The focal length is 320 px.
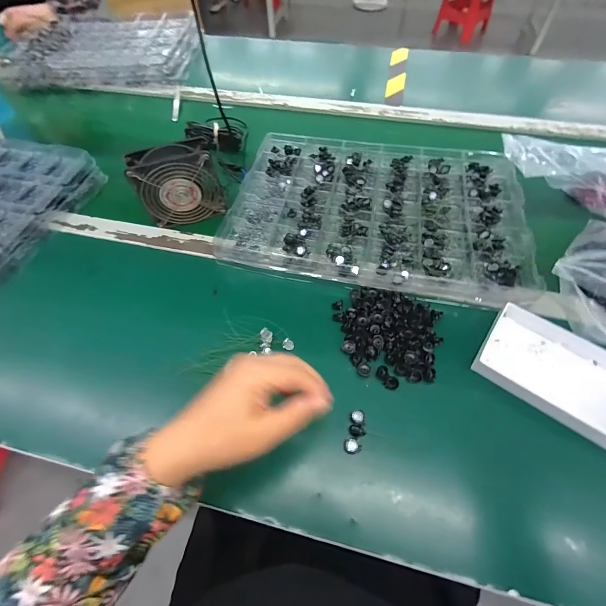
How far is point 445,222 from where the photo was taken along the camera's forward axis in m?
0.514

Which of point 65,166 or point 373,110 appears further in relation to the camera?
point 373,110

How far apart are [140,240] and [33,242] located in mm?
161

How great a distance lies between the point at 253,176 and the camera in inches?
22.03

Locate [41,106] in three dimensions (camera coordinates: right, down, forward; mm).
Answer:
(-734, -554, 905)

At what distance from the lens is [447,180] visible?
21.95 inches

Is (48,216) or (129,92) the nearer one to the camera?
(48,216)

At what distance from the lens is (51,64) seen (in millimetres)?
823

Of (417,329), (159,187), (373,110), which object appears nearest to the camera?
(417,329)

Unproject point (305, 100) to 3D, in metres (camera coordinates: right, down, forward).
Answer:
(0.005, -0.468, 0.746)

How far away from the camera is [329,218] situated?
0.511m

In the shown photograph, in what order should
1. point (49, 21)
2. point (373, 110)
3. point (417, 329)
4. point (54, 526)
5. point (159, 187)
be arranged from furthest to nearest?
point (49, 21) > point (373, 110) > point (159, 187) > point (417, 329) > point (54, 526)

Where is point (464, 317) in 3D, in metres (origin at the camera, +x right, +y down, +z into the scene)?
(0.216, 0.020, 0.430)

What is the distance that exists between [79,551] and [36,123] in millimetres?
1236

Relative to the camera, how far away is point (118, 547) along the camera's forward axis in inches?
8.61

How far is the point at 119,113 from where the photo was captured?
91.1cm

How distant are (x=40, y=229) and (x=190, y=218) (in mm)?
235

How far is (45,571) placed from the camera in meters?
0.218

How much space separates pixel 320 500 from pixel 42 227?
0.576 metres

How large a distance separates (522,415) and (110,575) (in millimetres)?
442

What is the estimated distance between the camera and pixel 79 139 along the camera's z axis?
3.355 feet

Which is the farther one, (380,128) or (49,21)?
(49,21)

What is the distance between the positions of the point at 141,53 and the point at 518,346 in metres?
1.032
